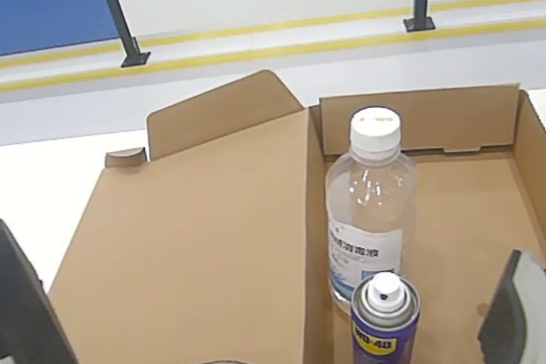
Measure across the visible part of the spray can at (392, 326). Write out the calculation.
True span ≈ 4.0 cm
Edge pixels: (352, 326), (416, 326)
Span in the image = 416 - 352 = 64 px
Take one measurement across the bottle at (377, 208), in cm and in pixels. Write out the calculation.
True span ≈ 5.7 cm
Edge pixels: (326, 208), (413, 208)
Span in the image = 413 - 326 = 87 px
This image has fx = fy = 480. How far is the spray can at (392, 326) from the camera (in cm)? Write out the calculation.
Distance from the camera = focal length × true span / span in the image = 480 × 4.0 / 64 = 30.0 cm
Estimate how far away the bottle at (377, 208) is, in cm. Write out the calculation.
Distance from the camera = focal length × true span / span in the image = 480 × 5.7 / 87 = 31.4 cm
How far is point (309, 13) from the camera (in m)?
2.406
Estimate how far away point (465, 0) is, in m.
2.387
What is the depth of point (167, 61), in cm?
243.4
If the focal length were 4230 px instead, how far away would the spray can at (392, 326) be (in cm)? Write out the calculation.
Distance from the camera = focal length × true span / span in the image = 4230 × 4.0 / 64 = 264.4 cm
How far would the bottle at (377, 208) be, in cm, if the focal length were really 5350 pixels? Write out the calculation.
Distance from the camera = focal length × true span / span in the image = 5350 × 5.7 / 87 = 350.5 cm
